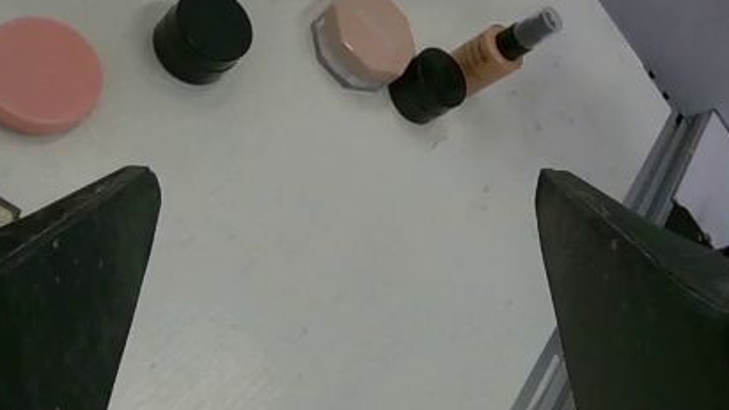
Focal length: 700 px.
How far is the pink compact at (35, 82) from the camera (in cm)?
33.5
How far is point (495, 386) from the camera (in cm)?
43.8
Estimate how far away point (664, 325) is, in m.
0.085
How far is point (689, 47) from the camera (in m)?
0.781
